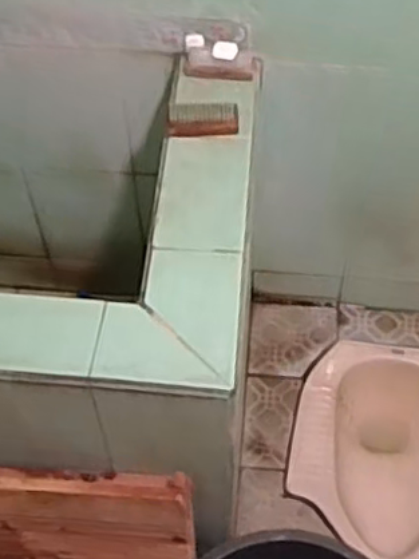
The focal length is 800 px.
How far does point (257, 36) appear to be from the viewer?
1235mm

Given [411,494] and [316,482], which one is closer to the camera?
[316,482]

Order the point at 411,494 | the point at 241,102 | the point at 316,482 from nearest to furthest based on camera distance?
the point at 241,102
the point at 316,482
the point at 411,494

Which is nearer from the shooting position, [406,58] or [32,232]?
[406,58]

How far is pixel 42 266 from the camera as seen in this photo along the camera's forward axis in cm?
176.7

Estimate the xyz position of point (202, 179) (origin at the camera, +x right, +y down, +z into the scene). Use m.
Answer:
(-0.008, -0.132, 1.106)

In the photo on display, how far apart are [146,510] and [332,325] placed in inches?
31.04

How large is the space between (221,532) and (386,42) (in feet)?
2.716

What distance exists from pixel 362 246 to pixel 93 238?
54.7cm

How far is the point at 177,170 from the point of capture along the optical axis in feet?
3.655

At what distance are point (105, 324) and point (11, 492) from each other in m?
0.296

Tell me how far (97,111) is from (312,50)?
1.272 ft

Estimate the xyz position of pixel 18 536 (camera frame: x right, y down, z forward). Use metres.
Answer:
(-0.287, 0.386, 1.171)

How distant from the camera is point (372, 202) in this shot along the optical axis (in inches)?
56.88

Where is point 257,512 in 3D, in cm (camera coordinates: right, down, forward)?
(8.9, 43.3, 143.6)

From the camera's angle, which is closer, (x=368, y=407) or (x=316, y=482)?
(x=316, y=482)

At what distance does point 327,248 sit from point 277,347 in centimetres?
29.2

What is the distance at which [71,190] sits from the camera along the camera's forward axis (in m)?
1.583

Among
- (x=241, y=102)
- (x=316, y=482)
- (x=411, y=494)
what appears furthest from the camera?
(x=411, y=494)

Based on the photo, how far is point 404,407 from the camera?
1.685 m

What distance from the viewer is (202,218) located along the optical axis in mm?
1058

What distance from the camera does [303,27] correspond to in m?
1.229

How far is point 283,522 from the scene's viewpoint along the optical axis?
142.6 centimetres
